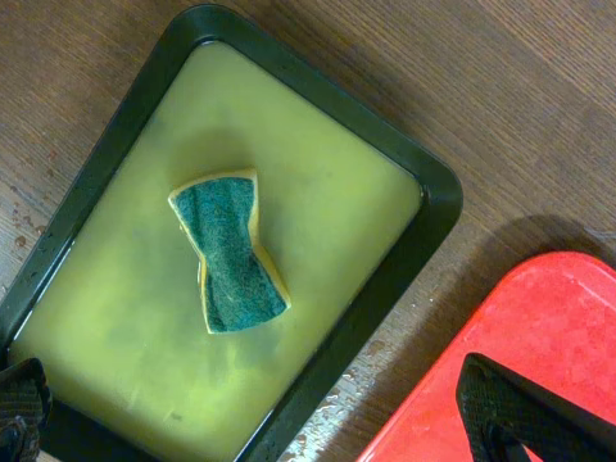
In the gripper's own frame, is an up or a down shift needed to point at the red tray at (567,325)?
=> Down
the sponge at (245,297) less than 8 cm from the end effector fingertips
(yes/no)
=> No
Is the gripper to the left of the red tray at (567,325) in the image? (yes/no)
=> Yes
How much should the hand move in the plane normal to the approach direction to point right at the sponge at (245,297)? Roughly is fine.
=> Left: 1 cm / down: 7 cm
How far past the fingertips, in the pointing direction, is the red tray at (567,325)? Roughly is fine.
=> 16 cm
